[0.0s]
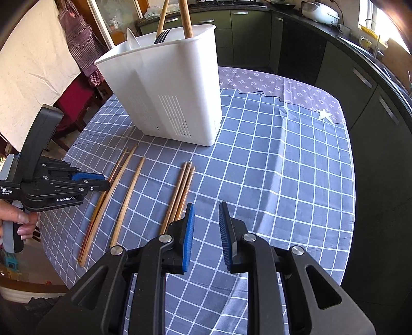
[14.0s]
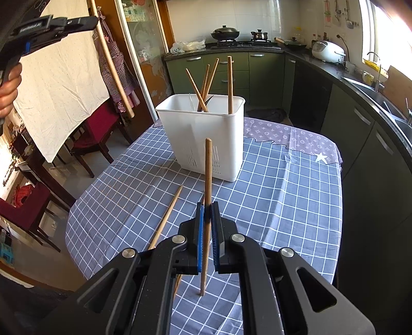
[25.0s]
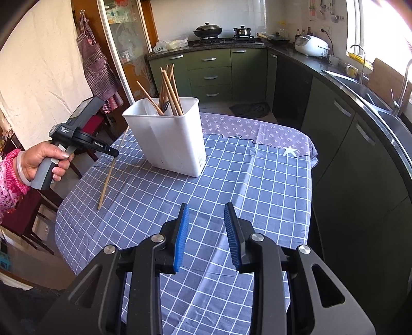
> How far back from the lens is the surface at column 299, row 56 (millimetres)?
832
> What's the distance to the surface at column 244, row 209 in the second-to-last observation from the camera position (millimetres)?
276
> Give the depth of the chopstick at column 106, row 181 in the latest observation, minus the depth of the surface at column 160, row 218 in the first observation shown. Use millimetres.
157
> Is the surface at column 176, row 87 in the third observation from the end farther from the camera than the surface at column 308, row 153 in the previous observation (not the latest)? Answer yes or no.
No.
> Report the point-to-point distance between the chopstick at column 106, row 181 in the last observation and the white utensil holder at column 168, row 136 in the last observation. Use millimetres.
226
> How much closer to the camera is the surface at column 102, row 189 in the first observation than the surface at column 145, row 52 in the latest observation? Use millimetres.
1093
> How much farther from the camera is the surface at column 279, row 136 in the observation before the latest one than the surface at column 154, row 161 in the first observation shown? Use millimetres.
152
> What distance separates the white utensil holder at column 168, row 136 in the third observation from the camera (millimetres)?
261
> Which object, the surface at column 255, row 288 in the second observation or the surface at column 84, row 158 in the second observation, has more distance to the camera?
surface at column 84, row 158 in the second observation
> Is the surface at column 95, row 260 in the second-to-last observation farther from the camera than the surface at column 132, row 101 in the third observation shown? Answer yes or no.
No.
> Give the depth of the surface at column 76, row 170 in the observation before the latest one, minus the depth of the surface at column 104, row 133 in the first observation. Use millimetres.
1363
